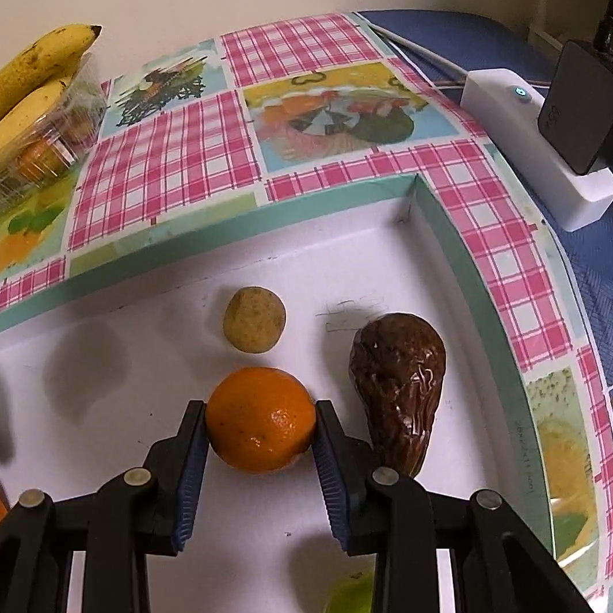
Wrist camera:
teleop here, will the orange fit between the pads at 47 mm open? Yes or no?
Answer:
yes
Would a ruler show the small yellowish fruit as wider than 50 mm? Yes or no?
Answer:
no
I'm trying to tell which is farther from the camera, the orange or the small yellowish fruit.
Answer:
the small yellowish fruit
